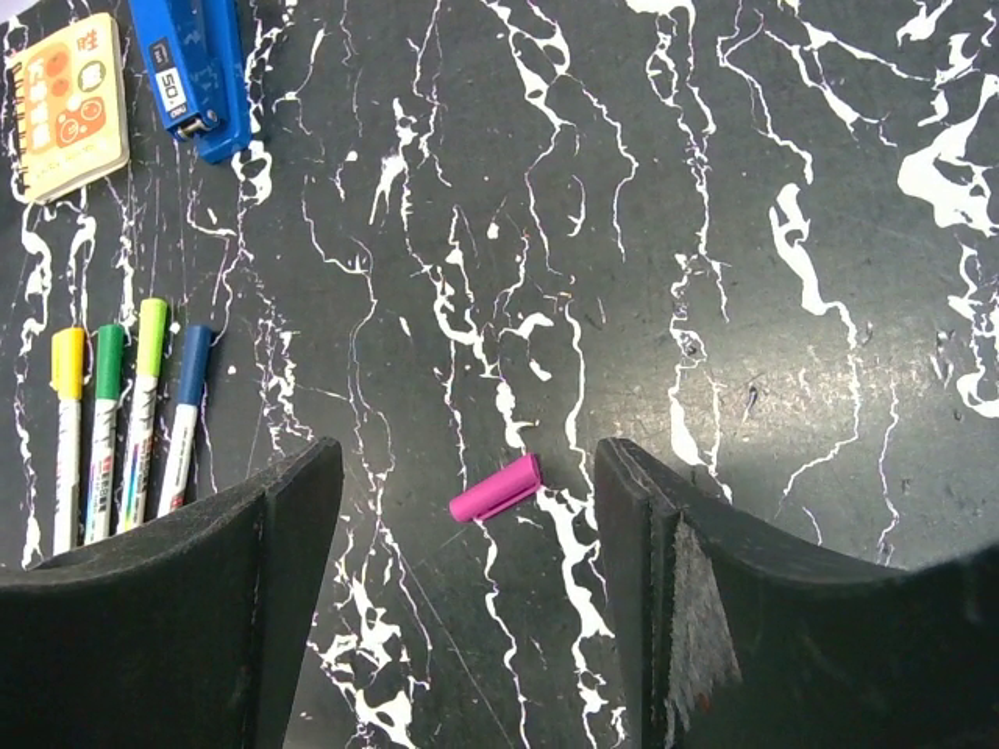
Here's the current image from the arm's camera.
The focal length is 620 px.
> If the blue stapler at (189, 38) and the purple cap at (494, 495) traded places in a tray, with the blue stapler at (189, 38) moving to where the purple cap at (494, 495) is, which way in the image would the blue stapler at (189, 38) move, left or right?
Right.
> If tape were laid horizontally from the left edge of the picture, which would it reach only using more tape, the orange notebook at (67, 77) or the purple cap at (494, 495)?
The purple cap.
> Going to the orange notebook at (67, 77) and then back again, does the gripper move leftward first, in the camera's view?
Yes.
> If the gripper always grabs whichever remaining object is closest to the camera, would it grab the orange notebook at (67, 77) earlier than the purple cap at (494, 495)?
No.
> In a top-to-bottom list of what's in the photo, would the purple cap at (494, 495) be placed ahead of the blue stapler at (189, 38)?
No.
